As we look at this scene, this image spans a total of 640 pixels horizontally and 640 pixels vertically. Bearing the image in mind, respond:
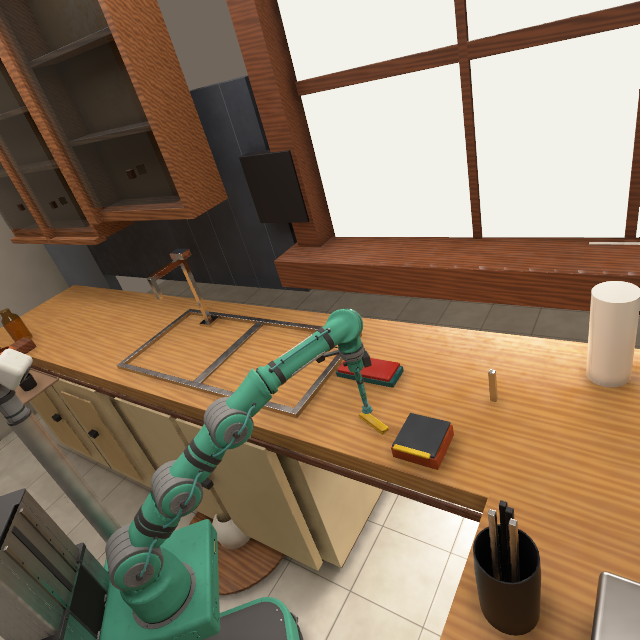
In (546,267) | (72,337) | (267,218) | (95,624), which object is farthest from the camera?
(72,337)

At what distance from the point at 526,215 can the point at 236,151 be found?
1.23m

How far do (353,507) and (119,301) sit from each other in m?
1.78

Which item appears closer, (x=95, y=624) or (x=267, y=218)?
(x=95, y=624)

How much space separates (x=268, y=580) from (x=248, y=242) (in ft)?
5.17

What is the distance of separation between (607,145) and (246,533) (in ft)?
6.77

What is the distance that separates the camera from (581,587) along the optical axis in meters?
0.90

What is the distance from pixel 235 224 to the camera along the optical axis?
7.540 feet

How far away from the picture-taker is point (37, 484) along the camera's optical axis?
296.7 cm

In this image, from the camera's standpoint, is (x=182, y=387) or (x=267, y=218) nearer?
(x=182, y=387)

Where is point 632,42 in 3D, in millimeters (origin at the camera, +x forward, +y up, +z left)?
(1192, 717, -807)

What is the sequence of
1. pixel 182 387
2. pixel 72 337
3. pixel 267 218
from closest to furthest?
pixel 182 387 → pixel 267 218 → pixel 72 337

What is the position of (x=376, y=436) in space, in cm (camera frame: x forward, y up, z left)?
(135.5, -34.2, -16.6)

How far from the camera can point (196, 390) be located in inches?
69.90

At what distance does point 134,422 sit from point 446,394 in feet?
4.61

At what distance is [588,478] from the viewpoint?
3.556 ft

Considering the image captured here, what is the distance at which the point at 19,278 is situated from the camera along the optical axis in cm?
348.1

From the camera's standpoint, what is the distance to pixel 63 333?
8.340 ft

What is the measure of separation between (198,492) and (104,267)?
259.2 centimetres

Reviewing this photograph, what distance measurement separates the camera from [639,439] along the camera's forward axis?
1.14m

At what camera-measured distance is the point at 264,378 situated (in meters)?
1.11

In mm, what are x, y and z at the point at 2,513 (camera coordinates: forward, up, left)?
(1044, -438, 719)

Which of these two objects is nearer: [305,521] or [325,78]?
[325,78]
